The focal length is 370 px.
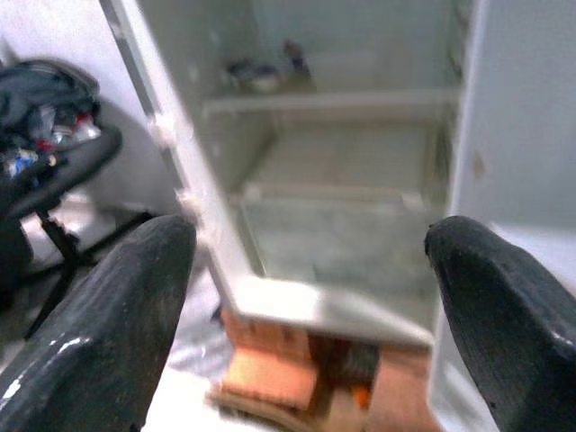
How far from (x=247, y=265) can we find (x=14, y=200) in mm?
574

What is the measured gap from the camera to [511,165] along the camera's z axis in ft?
0.840

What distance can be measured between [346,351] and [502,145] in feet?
2.475

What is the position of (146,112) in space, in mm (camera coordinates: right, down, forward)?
(-194, -139, 501)

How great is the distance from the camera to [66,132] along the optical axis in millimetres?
985

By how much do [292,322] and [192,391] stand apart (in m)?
0.371

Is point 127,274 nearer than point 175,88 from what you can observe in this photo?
Yes

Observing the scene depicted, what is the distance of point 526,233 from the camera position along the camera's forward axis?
0.278 meters

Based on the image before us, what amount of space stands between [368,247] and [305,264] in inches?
5.55

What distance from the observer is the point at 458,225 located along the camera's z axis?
88mm

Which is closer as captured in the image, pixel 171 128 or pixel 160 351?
pixel 160 351

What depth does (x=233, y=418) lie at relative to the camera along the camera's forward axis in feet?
2.698

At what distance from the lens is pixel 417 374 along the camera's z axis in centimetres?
63.9

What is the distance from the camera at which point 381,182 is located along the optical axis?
58.3 cm

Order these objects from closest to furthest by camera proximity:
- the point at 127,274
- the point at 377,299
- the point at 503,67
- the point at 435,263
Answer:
the point at 127,274
the point at 435,263
the point at 503,67
the point at 377,299

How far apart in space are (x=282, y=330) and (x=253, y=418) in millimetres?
225

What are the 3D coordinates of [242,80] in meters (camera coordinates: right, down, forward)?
(-0.070, -0.212, 0.578)

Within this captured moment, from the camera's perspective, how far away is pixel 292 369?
0.819 metres

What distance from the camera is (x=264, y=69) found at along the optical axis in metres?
0.565

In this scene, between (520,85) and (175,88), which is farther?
(175,88)

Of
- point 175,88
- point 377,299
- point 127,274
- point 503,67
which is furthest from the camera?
point 377,299

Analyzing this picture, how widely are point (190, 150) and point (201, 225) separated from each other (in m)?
0.129

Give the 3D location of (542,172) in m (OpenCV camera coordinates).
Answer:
(0.182, -0.029, 0.254)
